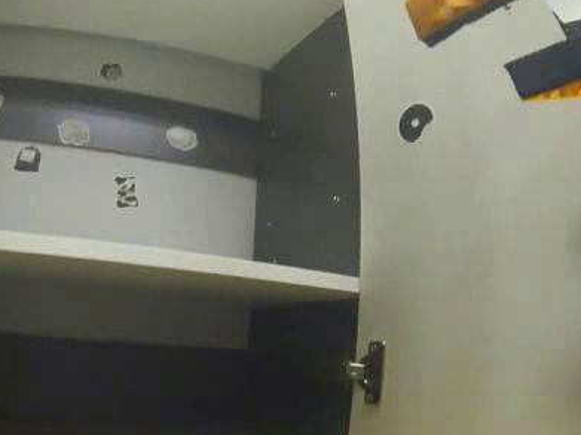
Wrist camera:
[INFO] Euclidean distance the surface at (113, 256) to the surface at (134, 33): 0.518 metres.
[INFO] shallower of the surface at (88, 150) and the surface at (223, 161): The surface at (88, 150).
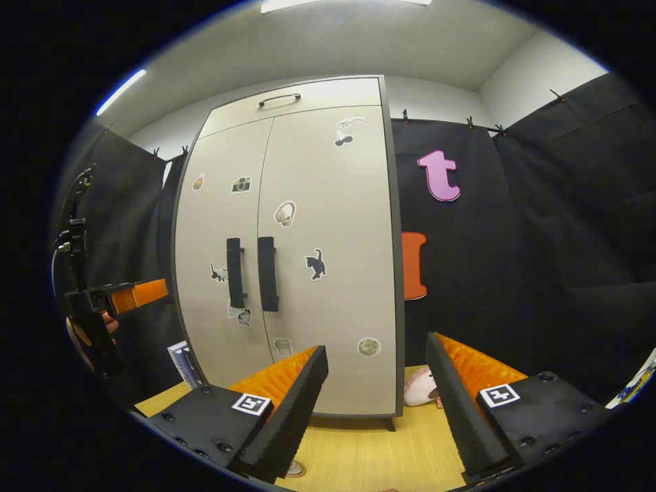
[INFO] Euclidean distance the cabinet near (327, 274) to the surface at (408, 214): 0.711 metres.
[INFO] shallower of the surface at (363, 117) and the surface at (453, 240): The surface at (363, 117).
